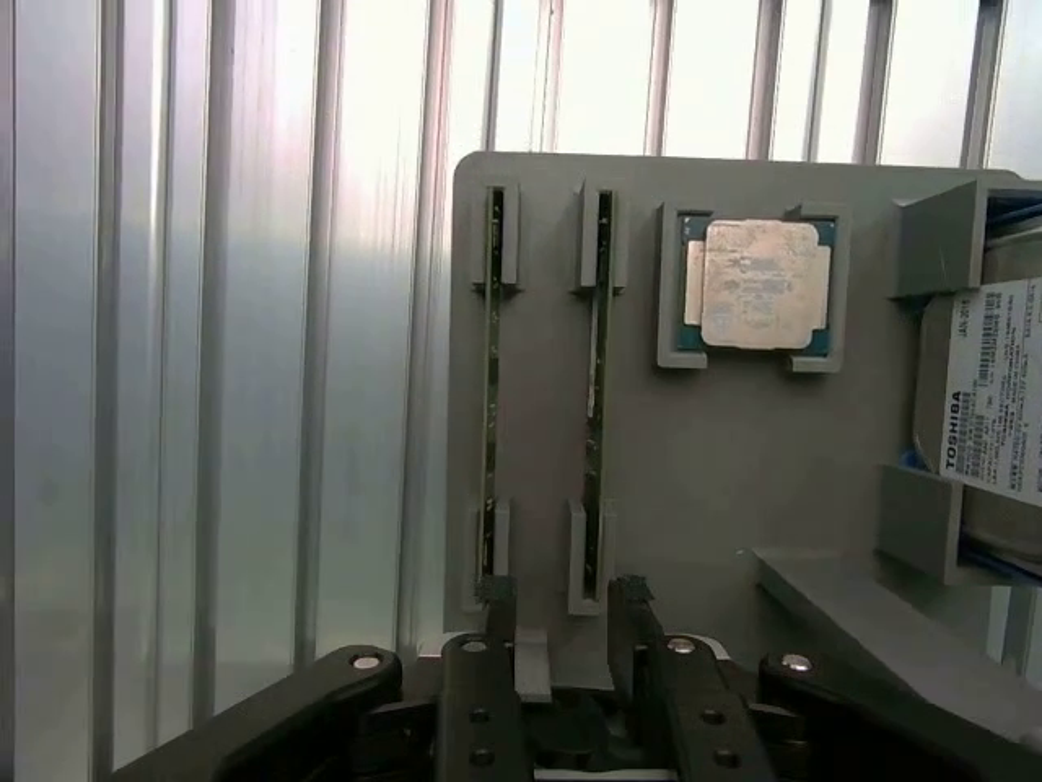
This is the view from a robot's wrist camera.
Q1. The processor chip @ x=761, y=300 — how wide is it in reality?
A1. around 4.8 centimeters

